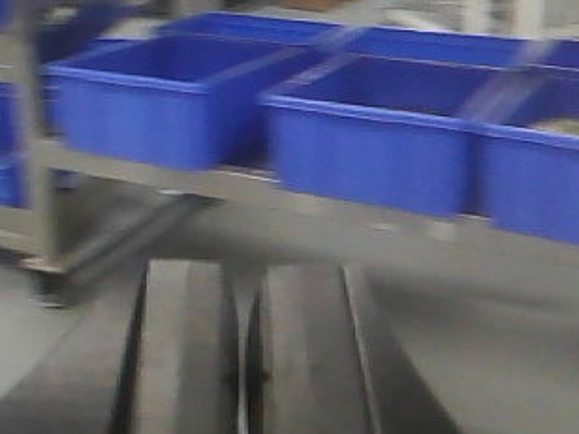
What depth would a depth sensor at the camera report for pixel (551,162) (cm)? 144.5 centimetres or so.
From where this photo was taken, how far away is pixel (100,352) (cm)? Maybe 9.2 centimetres.
the depth at pixel (557,85) (cm)? 181.7 centimetres from the camera.
What's the camera depth reading for pixel (352,391) (cm)? Estimated at 8.8 centimetres.
In this picture, how far from the camera is pixel (331,294) (cm)? About 10.4 centimetres.
Pixel (512,312) and pixel (100,352): distance (cm)? I get 202.1 centimetres.
